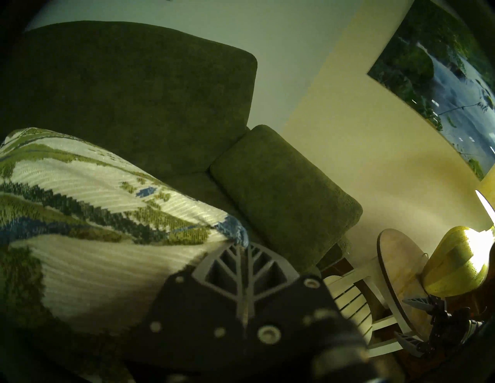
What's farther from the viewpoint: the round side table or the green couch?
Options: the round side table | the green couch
the round side table
